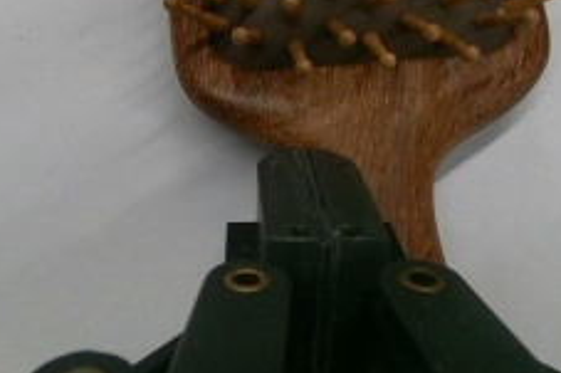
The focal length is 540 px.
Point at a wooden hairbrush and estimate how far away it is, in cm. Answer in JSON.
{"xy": [354, 1], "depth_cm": 9.6}
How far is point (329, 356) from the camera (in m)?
0.077
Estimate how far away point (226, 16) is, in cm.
9.7
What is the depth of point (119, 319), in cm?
10.9
